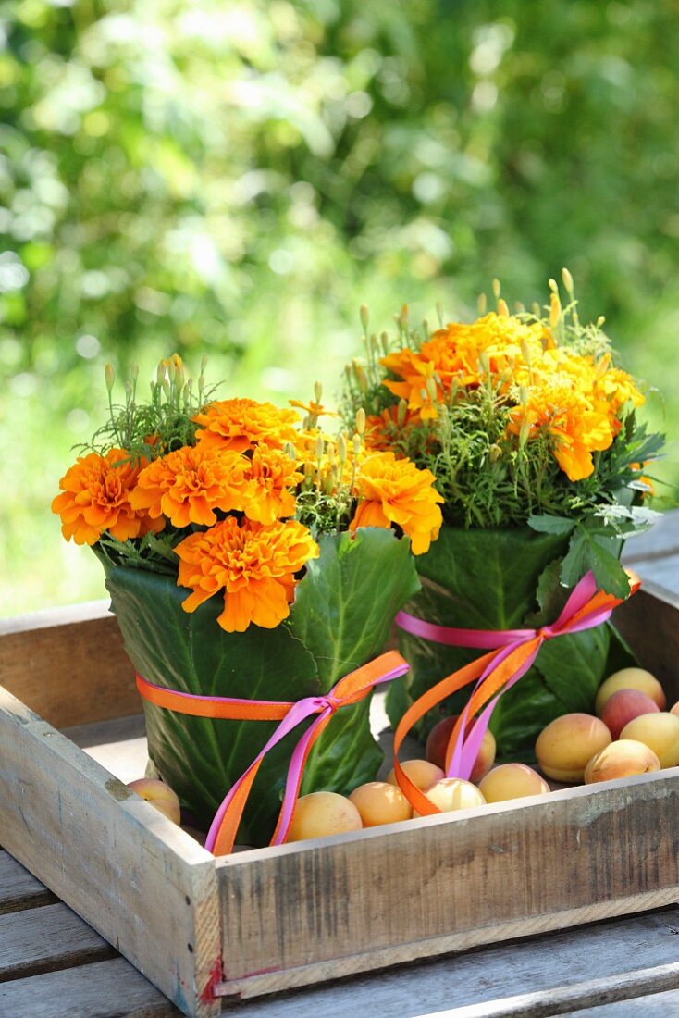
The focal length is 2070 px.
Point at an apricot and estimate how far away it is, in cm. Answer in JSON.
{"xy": [323, 816], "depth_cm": 117.0}
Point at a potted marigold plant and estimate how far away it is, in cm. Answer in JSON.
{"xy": [512, 495], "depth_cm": 128.8}
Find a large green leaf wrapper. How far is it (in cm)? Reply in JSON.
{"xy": [265, 672], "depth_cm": 119.5}
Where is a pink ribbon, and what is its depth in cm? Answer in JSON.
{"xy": [504, 650], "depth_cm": 131.0}
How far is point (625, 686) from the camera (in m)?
1.367
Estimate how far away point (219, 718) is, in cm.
120.9
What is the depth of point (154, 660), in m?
1.219
